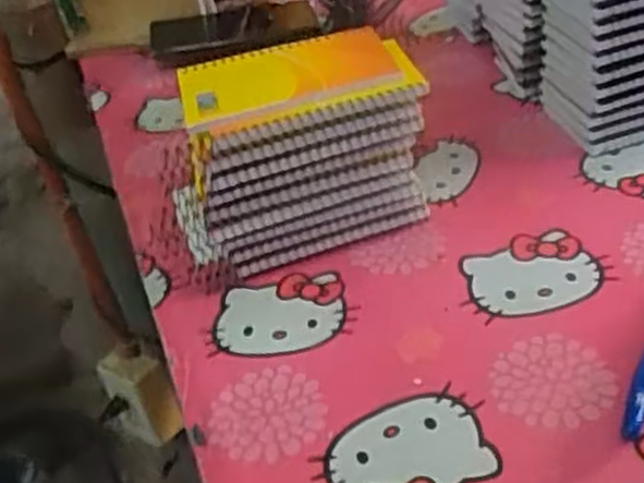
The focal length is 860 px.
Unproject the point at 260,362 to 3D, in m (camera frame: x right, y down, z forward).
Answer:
(-0.034, 0.069, 0.498)

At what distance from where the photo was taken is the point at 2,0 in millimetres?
873

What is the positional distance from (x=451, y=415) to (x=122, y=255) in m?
0.646

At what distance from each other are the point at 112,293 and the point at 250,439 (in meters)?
0.634

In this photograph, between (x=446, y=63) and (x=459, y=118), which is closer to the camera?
(x=459, y=118)

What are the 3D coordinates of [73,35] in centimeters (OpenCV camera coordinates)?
(-24.5, -20.6, 90.5)

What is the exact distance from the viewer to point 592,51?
563mm

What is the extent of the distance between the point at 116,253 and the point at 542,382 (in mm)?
674

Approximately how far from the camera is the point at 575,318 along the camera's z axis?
1.542 ft

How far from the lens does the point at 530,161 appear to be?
0.614 meters

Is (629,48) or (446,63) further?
(446,63)

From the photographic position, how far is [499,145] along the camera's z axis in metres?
0.638

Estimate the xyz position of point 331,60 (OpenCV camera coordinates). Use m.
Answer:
(0.007, -0.114, 0.550)

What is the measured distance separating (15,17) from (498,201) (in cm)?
51.3

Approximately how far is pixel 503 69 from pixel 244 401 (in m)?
0.393

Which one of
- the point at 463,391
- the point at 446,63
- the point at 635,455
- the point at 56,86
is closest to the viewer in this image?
the point at 635,455

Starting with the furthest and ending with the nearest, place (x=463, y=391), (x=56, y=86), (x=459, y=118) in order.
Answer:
1. (x=56, y=86)
2. (x=459, y=118)
3. (x=463, y=391)

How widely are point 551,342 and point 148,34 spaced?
583 mm

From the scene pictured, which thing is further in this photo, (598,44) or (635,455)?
(598,44)

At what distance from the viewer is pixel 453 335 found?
485 mm

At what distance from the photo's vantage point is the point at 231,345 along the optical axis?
1.699 ft

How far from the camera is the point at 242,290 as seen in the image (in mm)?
552

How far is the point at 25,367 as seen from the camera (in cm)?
202.5
